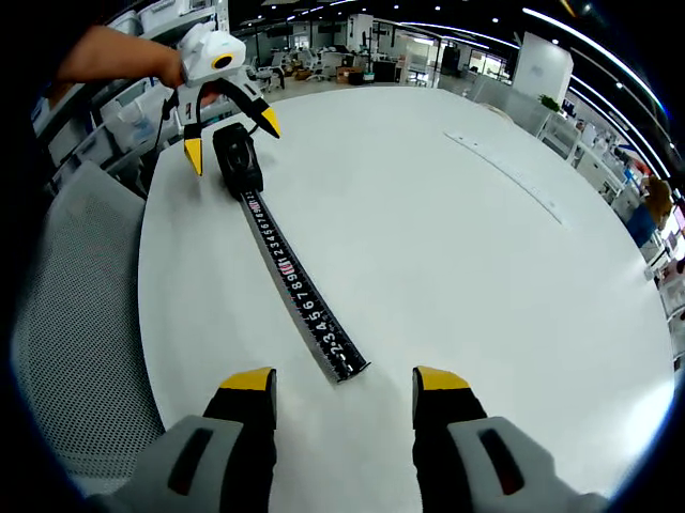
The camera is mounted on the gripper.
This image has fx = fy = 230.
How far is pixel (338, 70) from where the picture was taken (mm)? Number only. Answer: 3276
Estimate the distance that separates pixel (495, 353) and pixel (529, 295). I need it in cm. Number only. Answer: 8.7
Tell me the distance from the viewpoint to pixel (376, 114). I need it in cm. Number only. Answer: 43.2
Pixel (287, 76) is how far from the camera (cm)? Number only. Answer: 372.7
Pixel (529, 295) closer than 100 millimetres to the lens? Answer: no
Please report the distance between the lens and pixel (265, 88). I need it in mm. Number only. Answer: 3202
